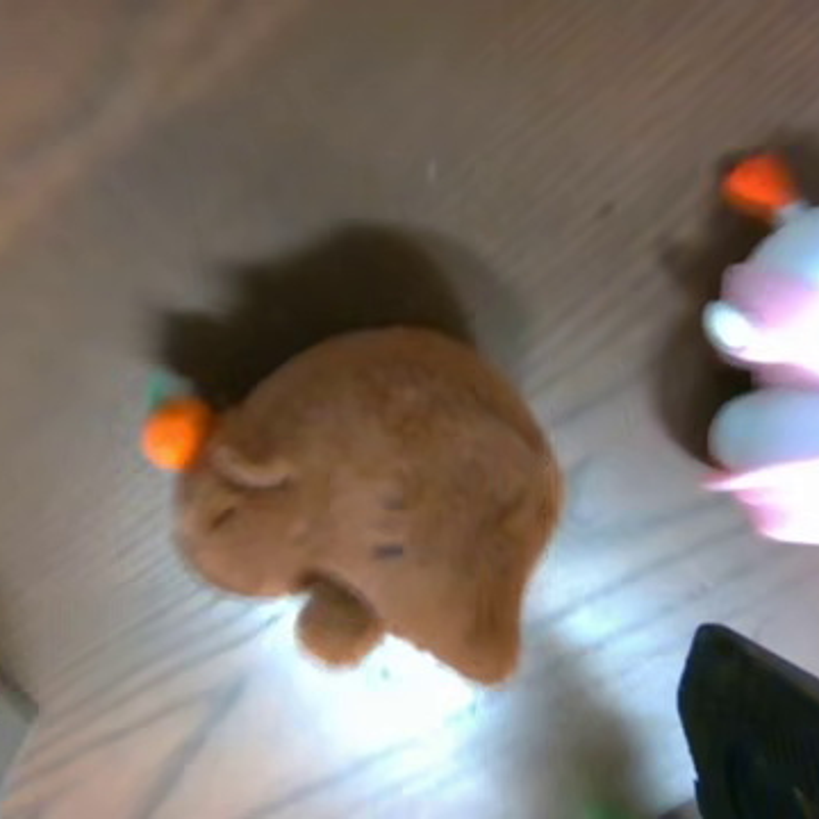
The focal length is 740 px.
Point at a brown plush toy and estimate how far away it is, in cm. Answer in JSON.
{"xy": [371, 478], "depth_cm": 19.6}
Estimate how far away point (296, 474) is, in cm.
19.9
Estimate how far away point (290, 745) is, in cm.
30.7
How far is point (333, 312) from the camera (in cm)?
25.3
